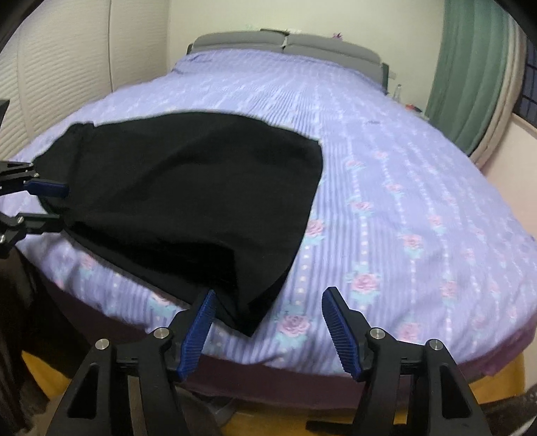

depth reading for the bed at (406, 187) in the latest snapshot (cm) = 23.7
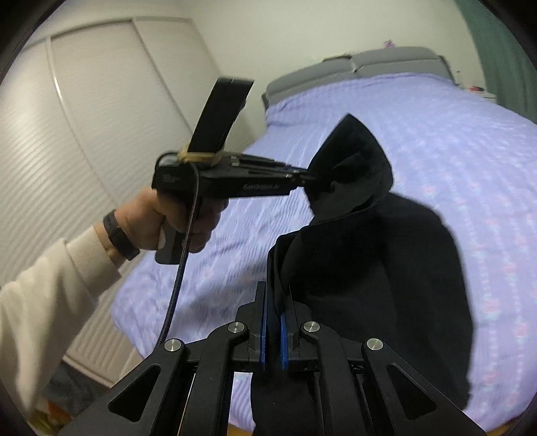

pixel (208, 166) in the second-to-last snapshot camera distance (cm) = 21.8
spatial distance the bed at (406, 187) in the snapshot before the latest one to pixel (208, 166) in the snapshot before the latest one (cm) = 24.2
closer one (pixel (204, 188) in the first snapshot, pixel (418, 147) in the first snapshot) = pixel (204, 188) in the first snapshot
